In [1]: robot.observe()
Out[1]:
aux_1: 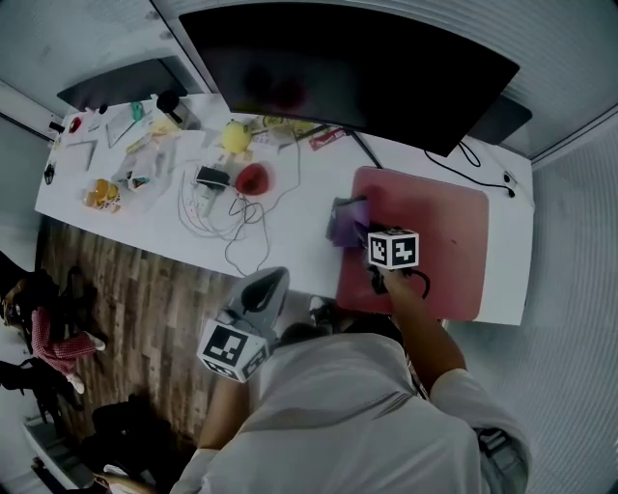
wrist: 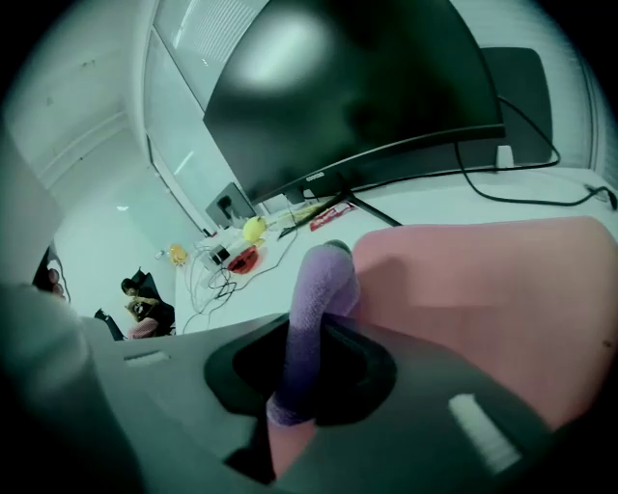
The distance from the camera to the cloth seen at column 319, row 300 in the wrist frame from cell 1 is 94 mm.
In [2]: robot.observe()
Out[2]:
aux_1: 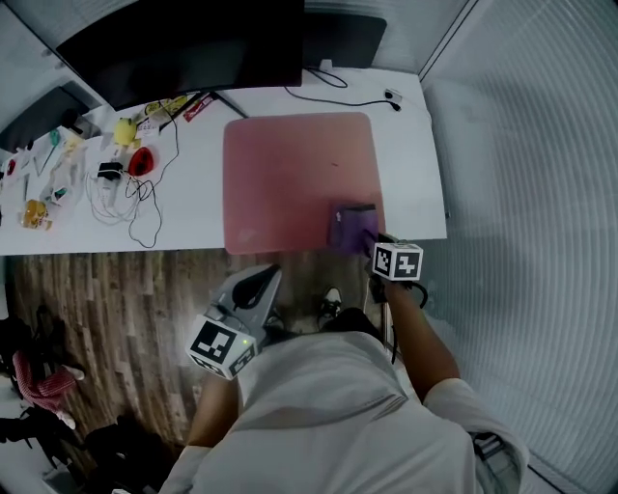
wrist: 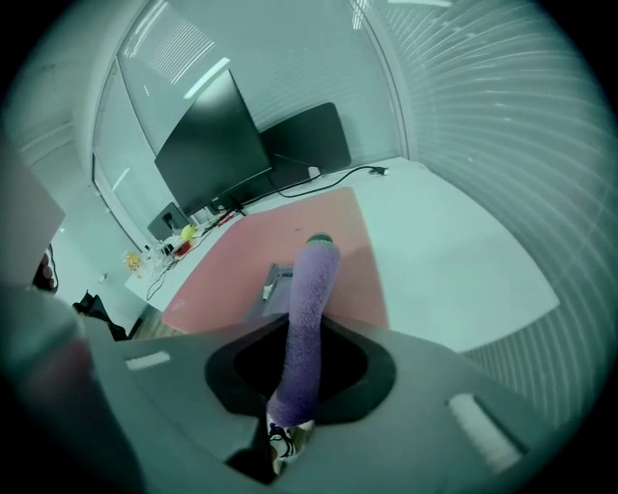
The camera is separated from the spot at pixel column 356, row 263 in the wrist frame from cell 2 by 195 mm.
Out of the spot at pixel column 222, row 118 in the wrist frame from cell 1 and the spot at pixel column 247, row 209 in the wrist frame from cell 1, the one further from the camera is the spot at pixel column 247, row 209 in the wrist frame from cell 1.
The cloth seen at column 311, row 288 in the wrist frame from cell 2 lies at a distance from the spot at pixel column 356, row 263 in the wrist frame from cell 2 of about 117 mm.
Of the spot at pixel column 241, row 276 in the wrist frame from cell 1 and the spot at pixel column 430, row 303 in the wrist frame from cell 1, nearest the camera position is the spot at pixel column 430, row 303 in the wrist frame from cell 1.
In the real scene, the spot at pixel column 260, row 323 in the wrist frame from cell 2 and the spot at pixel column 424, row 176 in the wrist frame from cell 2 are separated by 469 mm, point to point.
